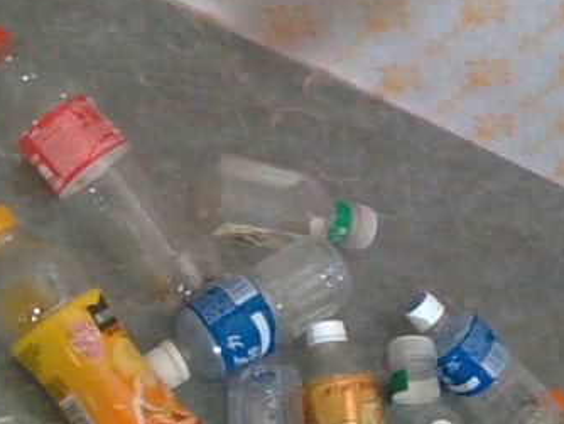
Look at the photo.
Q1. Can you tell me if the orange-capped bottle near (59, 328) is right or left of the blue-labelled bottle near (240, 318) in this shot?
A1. left

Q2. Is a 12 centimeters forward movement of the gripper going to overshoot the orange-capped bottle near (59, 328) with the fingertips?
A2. no

